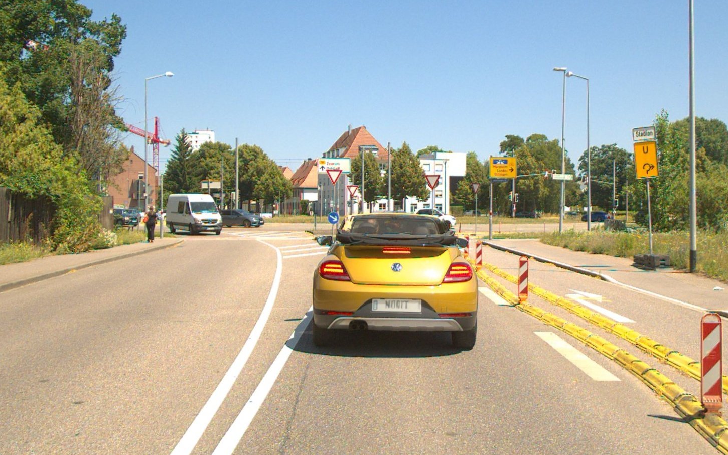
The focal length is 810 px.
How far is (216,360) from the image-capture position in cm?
832

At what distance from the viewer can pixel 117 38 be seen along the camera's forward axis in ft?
136

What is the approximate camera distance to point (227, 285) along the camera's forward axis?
16709 mm

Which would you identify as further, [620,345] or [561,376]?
[620,345]

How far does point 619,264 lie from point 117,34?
29622mm

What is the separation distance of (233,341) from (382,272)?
229 centimetres

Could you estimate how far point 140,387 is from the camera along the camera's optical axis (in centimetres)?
714

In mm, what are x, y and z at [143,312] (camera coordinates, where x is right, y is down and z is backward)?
(-3334, 1232, -12494)

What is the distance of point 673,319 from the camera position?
1140 cm

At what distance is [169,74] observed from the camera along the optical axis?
54.8 metres

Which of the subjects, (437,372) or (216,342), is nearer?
(437,372)

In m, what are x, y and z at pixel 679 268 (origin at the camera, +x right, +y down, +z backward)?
(7.84, 0.97, -19.86)

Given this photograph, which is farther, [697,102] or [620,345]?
[697,102]

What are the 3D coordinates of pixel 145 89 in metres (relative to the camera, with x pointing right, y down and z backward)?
(-14.05, -8.51, -52.75)

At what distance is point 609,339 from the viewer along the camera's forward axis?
9.08m

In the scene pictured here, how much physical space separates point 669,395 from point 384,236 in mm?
3822

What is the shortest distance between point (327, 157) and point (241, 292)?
29.6 meters

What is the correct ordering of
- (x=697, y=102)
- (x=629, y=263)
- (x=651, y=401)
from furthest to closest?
1. (x=629, y=263)
2. (x=697, y=102)
3. (x=651, y=401)

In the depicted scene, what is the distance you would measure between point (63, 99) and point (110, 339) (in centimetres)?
2776

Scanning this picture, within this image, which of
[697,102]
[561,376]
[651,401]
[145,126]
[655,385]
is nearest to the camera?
[651,401]

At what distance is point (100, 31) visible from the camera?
4182cm

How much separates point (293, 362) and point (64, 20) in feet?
128

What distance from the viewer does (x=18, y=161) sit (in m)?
28.5
